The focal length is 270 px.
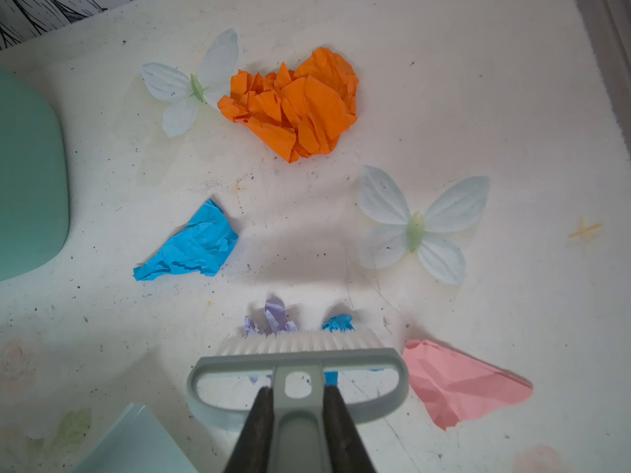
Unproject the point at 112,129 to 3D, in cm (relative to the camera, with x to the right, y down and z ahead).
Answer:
(-20.7, -10.1, 26.2)

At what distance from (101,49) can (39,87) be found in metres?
0.079

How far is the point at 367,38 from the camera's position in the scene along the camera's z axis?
25.2 cm

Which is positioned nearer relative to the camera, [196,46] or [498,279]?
[498,279]

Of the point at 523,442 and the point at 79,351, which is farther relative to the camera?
the point at 79,351

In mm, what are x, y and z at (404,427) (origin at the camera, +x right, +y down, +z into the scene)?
(69, 141, 207)

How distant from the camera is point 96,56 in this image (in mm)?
274

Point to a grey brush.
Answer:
(297, 347)

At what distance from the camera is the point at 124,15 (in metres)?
0.278

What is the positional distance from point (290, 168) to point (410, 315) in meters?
0.157

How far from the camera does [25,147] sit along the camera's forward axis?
8.52 inches

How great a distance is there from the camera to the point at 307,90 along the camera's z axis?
22.8 cm

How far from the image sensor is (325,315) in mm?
222

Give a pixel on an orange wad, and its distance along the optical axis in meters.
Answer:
(293,103), 0.235 meters

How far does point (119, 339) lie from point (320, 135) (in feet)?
0.830

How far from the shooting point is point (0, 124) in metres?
0.200

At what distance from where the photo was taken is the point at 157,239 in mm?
243

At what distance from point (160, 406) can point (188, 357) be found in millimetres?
48
